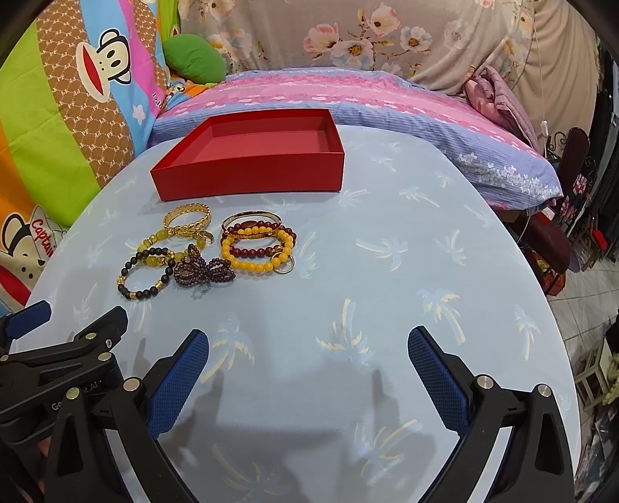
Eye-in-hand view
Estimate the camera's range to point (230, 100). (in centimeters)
56.3 centimeters.
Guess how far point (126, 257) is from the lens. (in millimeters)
About 220 millimeters.
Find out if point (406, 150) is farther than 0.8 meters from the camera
Nope
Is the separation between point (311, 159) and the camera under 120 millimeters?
Nope
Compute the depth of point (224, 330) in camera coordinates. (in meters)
Approximately 0.169 meters.
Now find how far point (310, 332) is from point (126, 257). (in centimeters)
approx 21.8 centimeters
